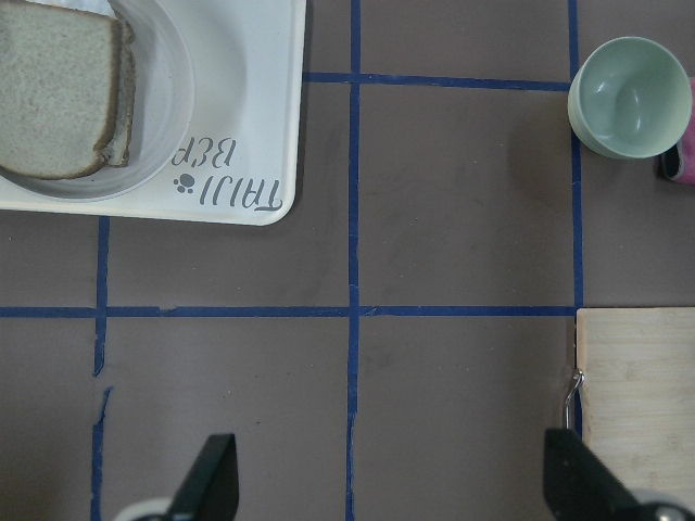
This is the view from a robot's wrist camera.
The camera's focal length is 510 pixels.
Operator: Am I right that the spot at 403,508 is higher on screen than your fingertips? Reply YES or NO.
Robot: NO.
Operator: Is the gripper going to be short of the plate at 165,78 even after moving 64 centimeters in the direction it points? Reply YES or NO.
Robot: NO
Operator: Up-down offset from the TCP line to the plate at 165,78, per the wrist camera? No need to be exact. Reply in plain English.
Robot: Just 19 centimeters up.
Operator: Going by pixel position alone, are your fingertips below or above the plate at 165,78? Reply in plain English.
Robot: The fingertips appear below the plate at 165,78 in the photo.
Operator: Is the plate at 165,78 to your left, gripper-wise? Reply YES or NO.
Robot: YES
